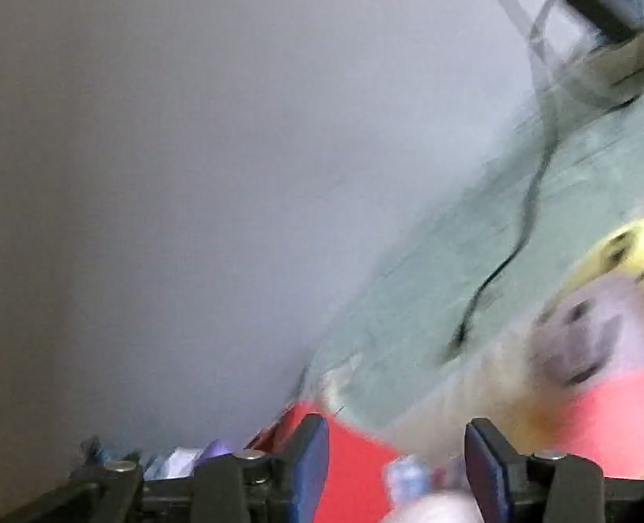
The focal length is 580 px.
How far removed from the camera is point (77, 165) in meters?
0.782

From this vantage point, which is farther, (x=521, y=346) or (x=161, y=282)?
(x=161, y=282)

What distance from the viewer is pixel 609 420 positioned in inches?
7.70

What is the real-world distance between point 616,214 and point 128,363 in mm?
846

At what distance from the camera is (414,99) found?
2.129 ft

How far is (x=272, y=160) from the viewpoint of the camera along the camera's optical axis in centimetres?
72.5

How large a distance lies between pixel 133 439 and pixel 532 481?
3.783 ft

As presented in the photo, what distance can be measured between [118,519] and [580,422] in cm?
18.8

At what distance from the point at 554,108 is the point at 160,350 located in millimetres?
711

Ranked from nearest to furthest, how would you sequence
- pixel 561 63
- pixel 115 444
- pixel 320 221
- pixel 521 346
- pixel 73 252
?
pixel 521 346, pixel 561 63, pixel 320 221, pixel 73 252, pixel 115 444

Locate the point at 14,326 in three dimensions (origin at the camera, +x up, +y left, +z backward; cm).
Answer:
(-11.6, 58.4, -100.3)

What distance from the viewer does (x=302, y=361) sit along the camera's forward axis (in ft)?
2.967

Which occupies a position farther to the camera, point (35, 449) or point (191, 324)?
point (35, 449)

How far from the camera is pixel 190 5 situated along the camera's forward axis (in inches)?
24.89

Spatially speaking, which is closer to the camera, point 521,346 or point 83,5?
point 521,346

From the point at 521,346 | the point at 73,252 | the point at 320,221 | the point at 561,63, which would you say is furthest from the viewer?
the point at 73,252

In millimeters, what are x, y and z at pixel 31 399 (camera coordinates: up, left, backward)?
(-285, 627, -1126)

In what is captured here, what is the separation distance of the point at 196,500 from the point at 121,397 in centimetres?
106.0

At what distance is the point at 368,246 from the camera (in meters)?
0.769

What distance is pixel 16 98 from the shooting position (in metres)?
0.738

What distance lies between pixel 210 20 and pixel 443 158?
0.320m

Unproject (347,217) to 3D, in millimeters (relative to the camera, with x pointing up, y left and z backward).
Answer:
(56, -32, -750)

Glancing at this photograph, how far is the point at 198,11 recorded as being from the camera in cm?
63.5
